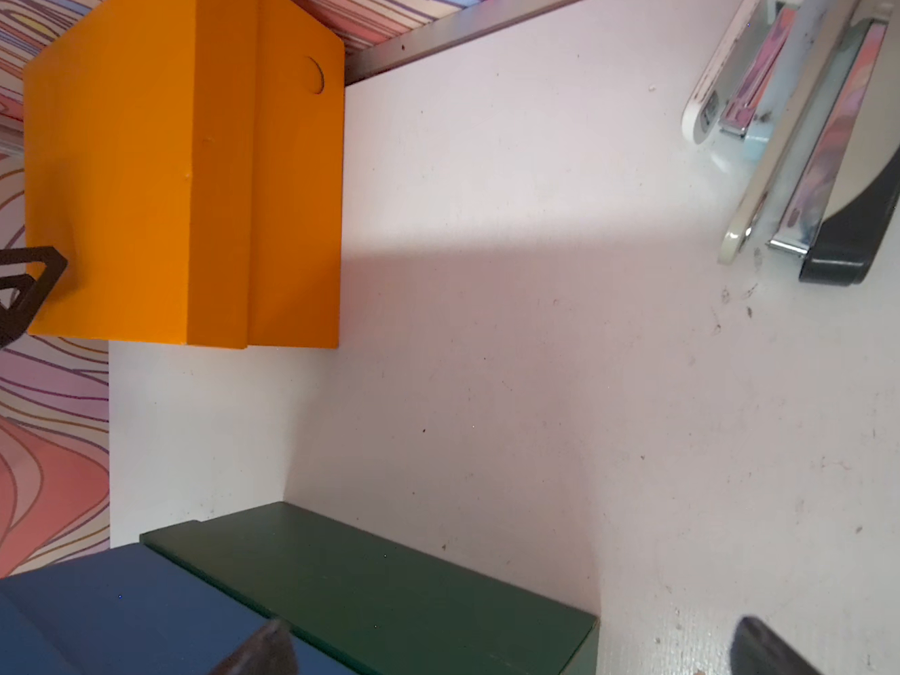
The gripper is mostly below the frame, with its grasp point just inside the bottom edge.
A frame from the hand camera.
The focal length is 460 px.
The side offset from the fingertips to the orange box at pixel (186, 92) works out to 22.5 cm left.
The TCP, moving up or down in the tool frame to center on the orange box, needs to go 11.5 cm up.
